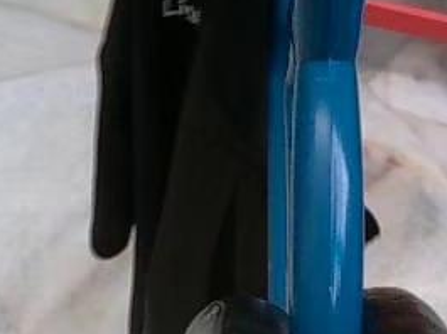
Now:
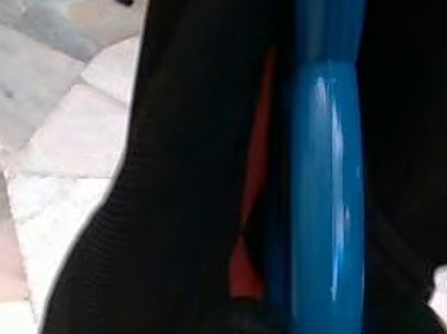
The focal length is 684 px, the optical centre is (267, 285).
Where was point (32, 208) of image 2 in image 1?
out of view
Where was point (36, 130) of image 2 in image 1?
out of view
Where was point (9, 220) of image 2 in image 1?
out of view
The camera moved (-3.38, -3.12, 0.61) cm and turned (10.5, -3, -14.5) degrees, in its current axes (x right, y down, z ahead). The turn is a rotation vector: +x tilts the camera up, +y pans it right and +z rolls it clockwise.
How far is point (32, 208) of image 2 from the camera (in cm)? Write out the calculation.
In image 1: out of view, so can't triangulate
Depth by eye ≈ 101.9 cm
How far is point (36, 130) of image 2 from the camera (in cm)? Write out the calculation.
In image 1: out of view, so can't triangulate
Depth by eye ≈ 109.7 cm
